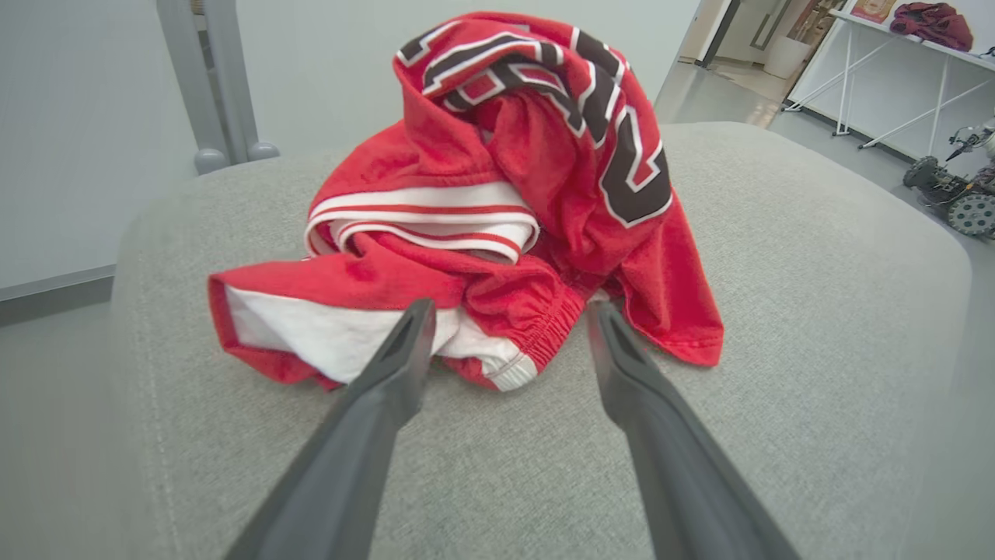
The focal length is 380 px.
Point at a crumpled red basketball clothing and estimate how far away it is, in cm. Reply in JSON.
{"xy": [505, 195], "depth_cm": 17.9}
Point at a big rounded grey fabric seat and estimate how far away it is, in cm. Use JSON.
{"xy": [777, 311], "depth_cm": 30.0}
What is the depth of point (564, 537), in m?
0.158
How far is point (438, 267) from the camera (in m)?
0.171
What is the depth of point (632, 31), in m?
0.816
